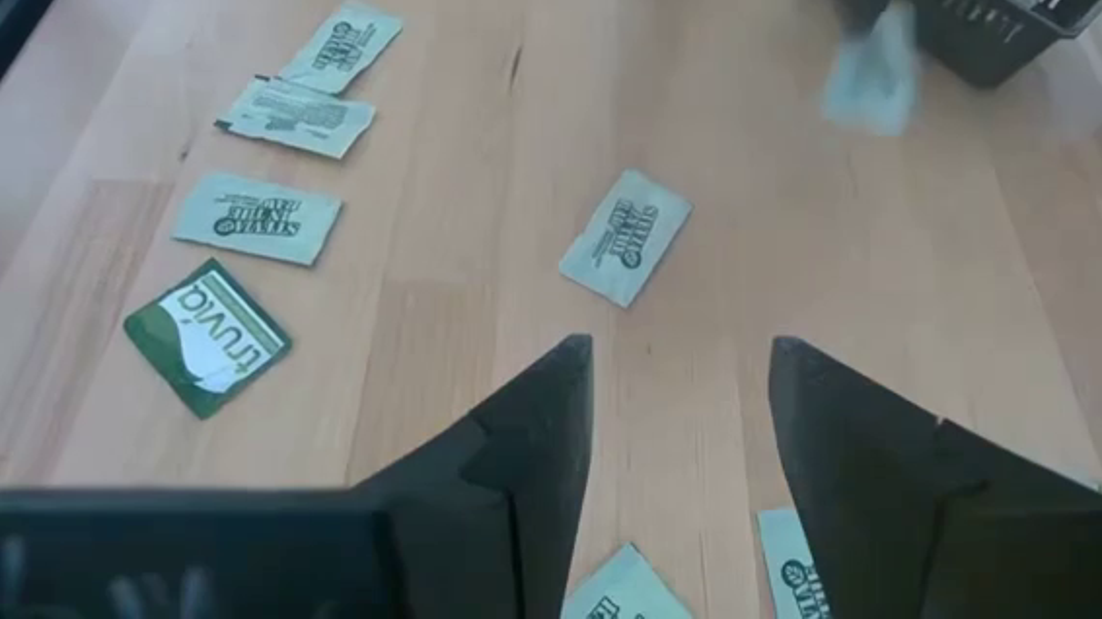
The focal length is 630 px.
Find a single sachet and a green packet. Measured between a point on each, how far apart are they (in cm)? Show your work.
Single sachet: at (625, 234), depth ≈ 27.5 cm
Green packet: at (205, 331), depth ≈ 23.5 cm
Offset in the image plane ≈ 16.3 cm
Depth offset = 27.5 − 23.5 = 4.0 cm
Straight-line distance = √(offset in the image plane² + depth offset²) = √(16.3² + 4.0²) = 16.8 cm
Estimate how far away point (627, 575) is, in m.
0.209
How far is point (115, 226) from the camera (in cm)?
25.5
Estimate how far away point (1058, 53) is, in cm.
36.2
